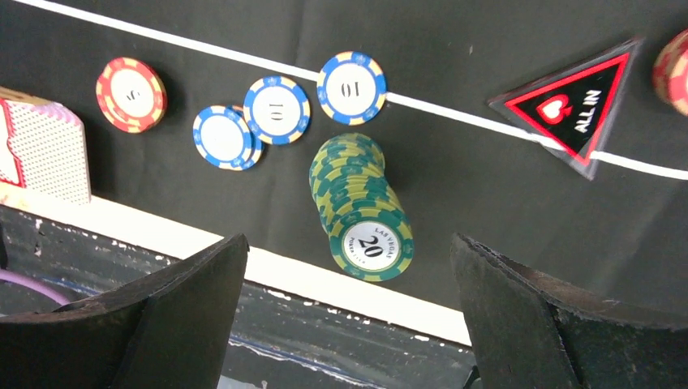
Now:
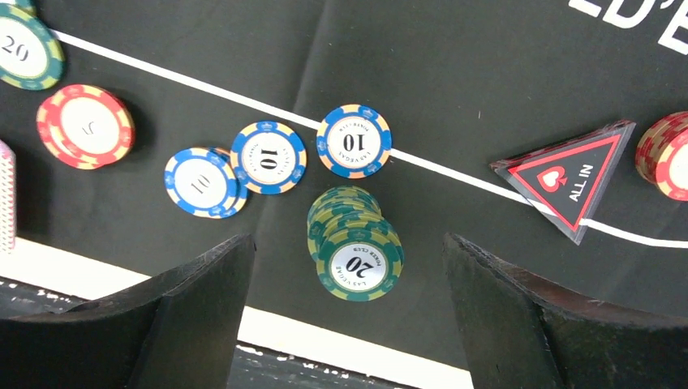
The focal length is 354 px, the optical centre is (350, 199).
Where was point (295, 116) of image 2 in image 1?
[298, 69]
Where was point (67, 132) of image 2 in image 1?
[116, 100]
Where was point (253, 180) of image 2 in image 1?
[265, 132]
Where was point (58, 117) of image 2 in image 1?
[108, 88]
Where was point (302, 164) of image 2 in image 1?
[306, 115]
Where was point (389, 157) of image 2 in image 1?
[385, 101]
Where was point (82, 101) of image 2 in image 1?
[124, 72]
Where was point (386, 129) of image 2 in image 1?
[379, 73]
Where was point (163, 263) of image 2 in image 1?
[202, 215]
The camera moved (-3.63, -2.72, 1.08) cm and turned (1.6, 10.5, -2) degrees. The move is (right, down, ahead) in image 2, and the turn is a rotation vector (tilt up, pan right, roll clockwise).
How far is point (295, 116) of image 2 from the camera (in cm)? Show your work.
Same point in image 1: (298, 69)
Lens distortion: small
Without the rotation = (298, 69) rotated by (-1.6, -10.5, 2) degrees = (235, 72)
Parallax in x = 235 - 295 = -60 px
Pixels from centre = 235 - 350 = -115 px
Depth = (focal length · move right - pixels from centre · move ahead) / parallax = (354 · (-3.63) - (-115) · 1.08) / (-60) = (-1285.02 - (-124.2)) / (-60) = -1160.82 / (-60) = 19.3 cm
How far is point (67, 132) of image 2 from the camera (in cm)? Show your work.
Same point in image 1: (116, 100)
Lens distortion: small
Without the rotation = (116, 100) rotated by (-1.6, -10.5, 2) degrees = (16, 85)
Parallax in x = 16 - 67 = -51 px
Pixels from centre = 16 - 350 = -334 px
Depth = (focal length · move right - pixels from centre · move ahead) / parallax = (354 · (-3.63) - (-334) · 1.08) / (-51) = (-1285.02 - (-360.72)) / (-51) = -924.3 / (-51) = 18.1 cm
